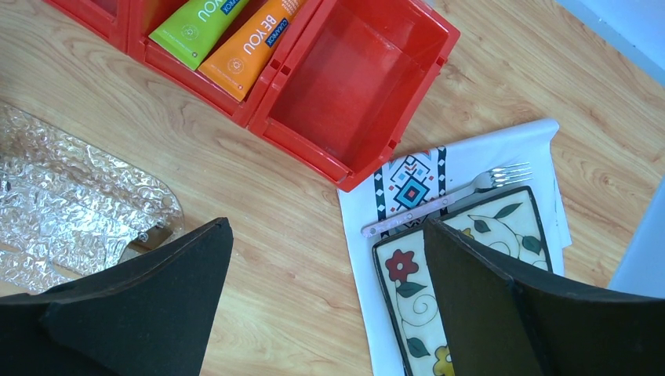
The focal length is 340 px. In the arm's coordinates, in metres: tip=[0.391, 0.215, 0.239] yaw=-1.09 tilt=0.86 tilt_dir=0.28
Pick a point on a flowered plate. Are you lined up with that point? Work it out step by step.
Flowered plate: pixel (400, 313)
Going straight down, the gripper lands at: (280, 194)
Offset right in the picture: about 0.131 m
Offset up in the picture: about -0.138 m
Picture right, in the arm's axes = (cos(yaw), sin(yaw)) = (cos(-1.09), sin(-1.09)) = (0.462, -0.887)
Picture up, in the arm's axes = (-sin(yaw), cos(yaw)) = (0.887, 0.462)
Move = offset right * picture right + offset up * picture up = 0.131 * (0.462, -0.887) + (-0.138) * (0.887, 0.462) = (-0.062, -0.180) m
New position = tip + move = (0.391, 0.215) + (-0.062, -0.180) = (0.329, 0.035) m
Length of the move = sqrt((-0.062)^2 + (-0.180)^2) = 0.190 m
Lined up (within 0.02 m)? 0.190 >= 0.02, so no
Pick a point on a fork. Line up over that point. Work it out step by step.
Fork: pixel (447, 200)
Going straight down, the gripper lands at: (280, 194)
Offset right in the picture: about 0.190 m
Offset up in the picture: about -0.010 m
Picture right, in the arm's axes = (cos(yaw), sin(yaw)) = (cos(-1.09), sin(-1.09)) = (0.462, -0.887)
Picture up, in the arm's axes = (-sin(yaw), cos(yaw)) = (0.887, 0.462)
Move = offset right * picture right + offset up * picture up = 0.190 * (0.462, -0.887) + (-0.010) * (0.887, 0.462) = (0.079, -0.173) m
New position = tip + move = (0.391, 0.215) + (0.079, -0.173) = (0.470, 0.042) m
Length of the move = sqrt(0.079^2 + (-0.173)^2) = 0.190 m
Already lined up (within 0.02 m)? 0.190 >= 0.02, so no
